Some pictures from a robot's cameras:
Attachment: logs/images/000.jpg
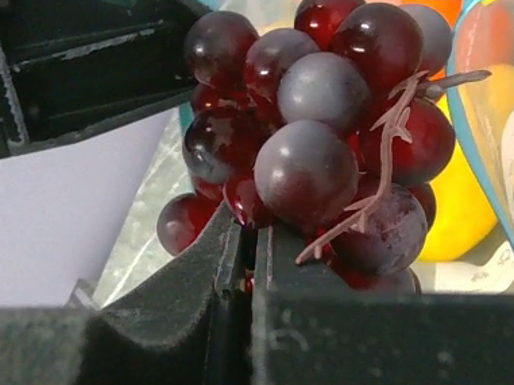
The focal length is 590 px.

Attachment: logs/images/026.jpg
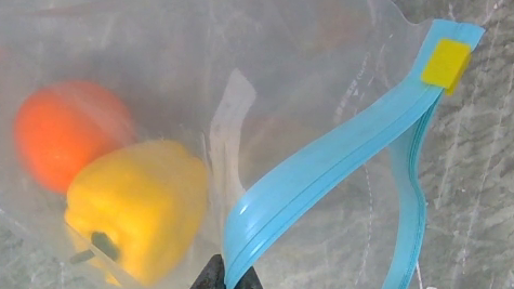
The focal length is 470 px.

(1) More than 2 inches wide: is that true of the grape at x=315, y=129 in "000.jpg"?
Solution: No.
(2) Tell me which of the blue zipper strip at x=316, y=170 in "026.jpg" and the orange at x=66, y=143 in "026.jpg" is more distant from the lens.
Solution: orange
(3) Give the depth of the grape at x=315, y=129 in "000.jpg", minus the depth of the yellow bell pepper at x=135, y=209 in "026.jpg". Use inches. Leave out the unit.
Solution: -5.6
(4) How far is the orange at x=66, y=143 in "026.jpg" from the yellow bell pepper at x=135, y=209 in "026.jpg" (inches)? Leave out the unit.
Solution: 2.5
